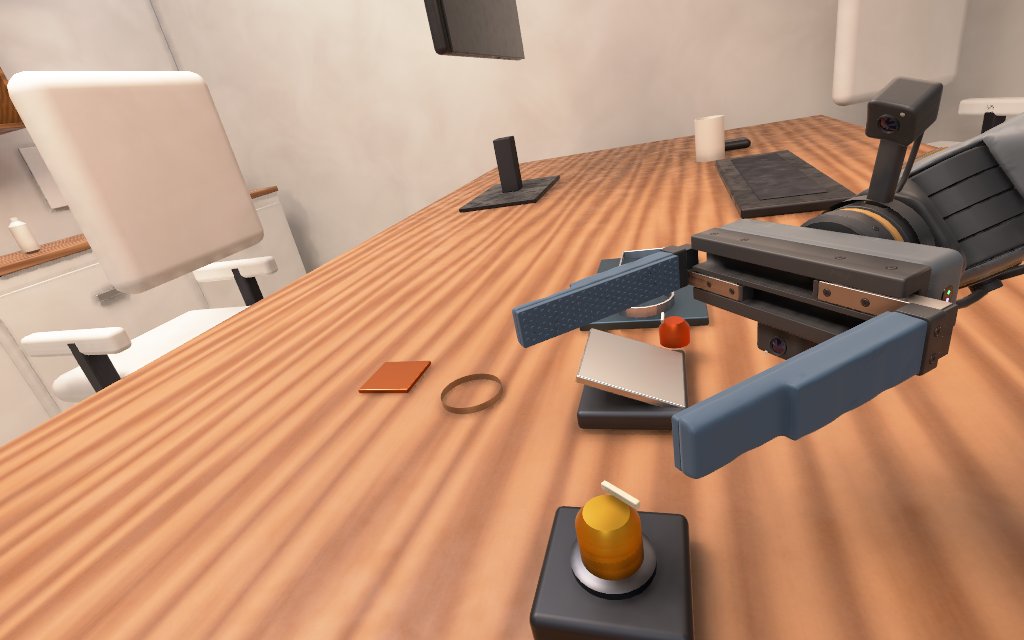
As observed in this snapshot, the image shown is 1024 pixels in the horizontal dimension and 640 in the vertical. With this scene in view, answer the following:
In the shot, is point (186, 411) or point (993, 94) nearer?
point (186, 411)

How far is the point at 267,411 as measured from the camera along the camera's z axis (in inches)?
24.36

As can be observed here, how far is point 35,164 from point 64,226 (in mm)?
293

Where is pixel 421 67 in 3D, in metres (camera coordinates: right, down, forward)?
(-0.483, -1.347, 2.650)

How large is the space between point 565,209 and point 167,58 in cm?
302.1

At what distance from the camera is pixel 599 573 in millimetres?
286

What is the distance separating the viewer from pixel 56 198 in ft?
7.847

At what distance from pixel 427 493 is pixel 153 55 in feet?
11.855

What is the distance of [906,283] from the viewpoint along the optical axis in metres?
0.217

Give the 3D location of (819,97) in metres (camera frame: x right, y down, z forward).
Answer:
(1.388, -1.004, 2.241)

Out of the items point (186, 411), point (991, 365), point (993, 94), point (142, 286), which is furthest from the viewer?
point (993, 94)

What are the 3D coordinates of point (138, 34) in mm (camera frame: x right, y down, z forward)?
(-2123, -1623, 2824)

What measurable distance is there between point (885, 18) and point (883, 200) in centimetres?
219.3

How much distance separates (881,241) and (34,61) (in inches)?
135.24

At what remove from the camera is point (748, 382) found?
0.616 feet

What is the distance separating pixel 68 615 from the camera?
37.9 cm

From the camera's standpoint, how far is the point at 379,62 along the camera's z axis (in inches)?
106.21

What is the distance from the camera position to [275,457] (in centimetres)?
52.3

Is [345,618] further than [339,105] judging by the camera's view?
No

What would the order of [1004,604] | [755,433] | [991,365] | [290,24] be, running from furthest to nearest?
[290,24], [991,365], [1004,604], [755,433]

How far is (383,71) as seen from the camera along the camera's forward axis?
8.901 feet

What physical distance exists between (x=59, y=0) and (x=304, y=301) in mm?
2785

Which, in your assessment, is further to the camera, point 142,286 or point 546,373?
point 142,286
